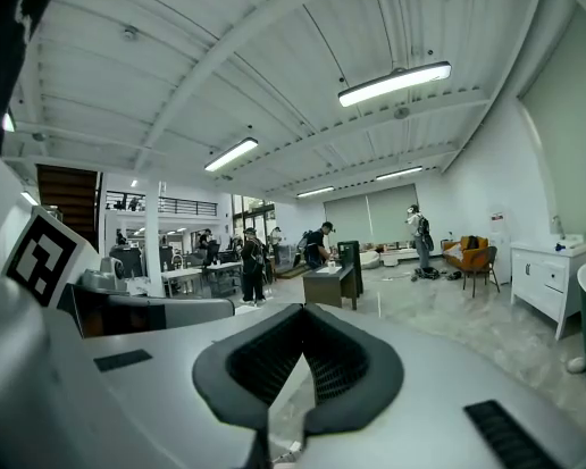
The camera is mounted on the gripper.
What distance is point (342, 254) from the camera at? ~3.12 meters
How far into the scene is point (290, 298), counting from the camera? ~3.54 meters
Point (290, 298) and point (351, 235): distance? ~2.93 meters
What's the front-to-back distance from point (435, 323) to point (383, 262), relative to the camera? ~3.63 meters
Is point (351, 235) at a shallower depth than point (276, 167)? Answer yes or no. no
